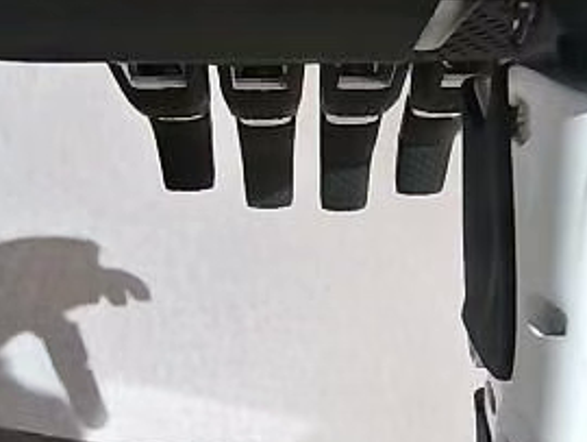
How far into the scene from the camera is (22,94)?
63.9 centimetres

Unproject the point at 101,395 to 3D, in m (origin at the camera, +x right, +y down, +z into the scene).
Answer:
(-0.168, 0.153, 0.616)

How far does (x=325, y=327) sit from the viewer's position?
738 mm

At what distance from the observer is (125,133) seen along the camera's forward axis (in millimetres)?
679

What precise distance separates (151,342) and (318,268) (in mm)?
197

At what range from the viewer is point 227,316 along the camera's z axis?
0.688 meters

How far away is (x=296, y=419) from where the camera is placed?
699 mm

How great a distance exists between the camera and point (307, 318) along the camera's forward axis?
72.9 centimetres

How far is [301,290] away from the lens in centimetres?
73.4

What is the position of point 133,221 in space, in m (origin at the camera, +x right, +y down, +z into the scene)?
(-0.149, 0.002, 0.663)

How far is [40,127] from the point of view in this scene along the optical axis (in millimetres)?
641

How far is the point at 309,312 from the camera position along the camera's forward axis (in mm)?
733

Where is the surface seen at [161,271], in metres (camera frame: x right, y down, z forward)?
(-0.124, 0.049, 0.666)
